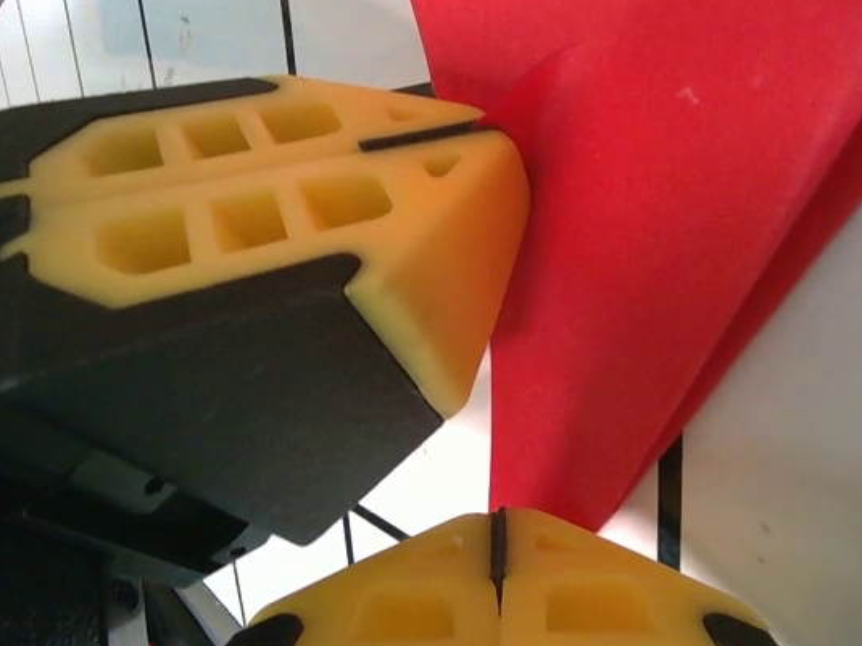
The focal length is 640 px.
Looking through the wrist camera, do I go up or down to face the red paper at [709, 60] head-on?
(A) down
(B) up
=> (B) up
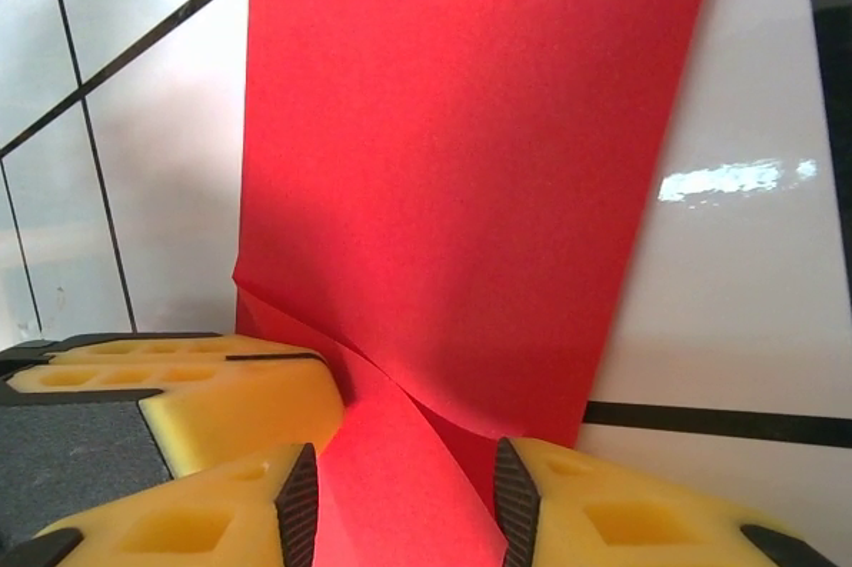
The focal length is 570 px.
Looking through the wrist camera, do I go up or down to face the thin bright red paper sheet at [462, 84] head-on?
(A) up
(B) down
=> (A) up
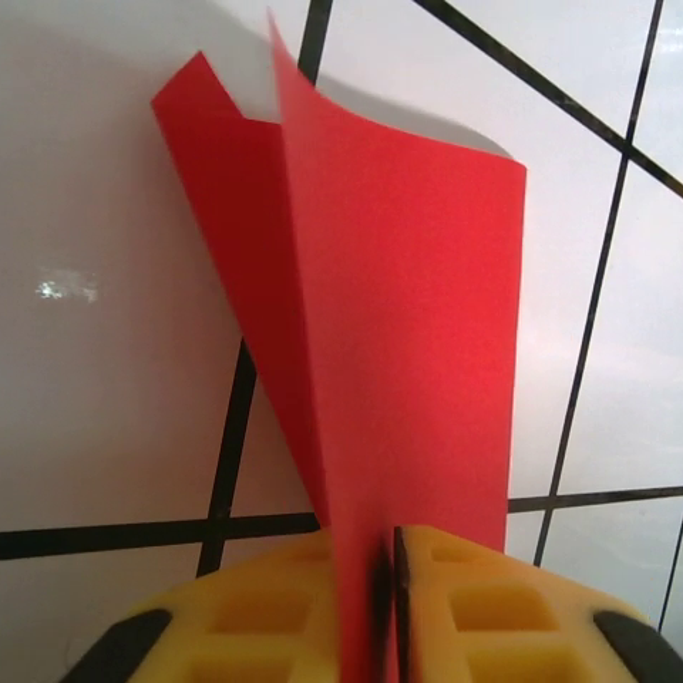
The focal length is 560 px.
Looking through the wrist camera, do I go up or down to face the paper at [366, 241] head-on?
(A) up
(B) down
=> (A) up
